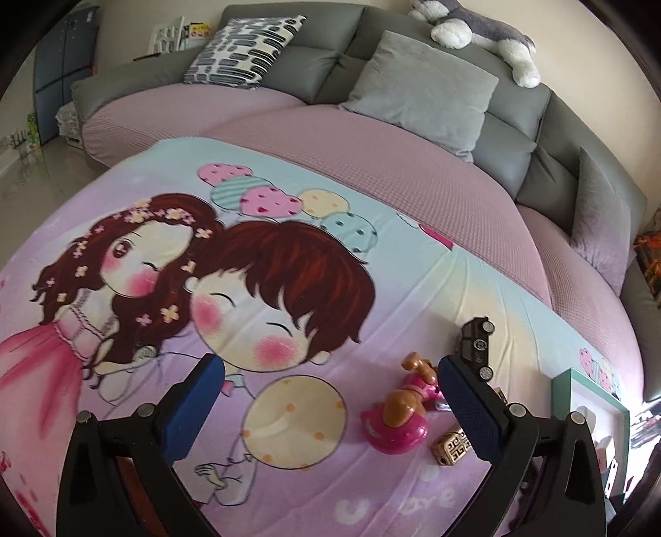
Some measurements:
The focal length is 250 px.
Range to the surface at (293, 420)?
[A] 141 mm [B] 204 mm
[A]

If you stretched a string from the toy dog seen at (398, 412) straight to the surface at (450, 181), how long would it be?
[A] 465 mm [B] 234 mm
[A]

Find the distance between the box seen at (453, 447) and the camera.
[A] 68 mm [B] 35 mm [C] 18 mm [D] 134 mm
[D]

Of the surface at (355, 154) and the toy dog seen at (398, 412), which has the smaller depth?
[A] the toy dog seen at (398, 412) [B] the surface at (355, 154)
[A]

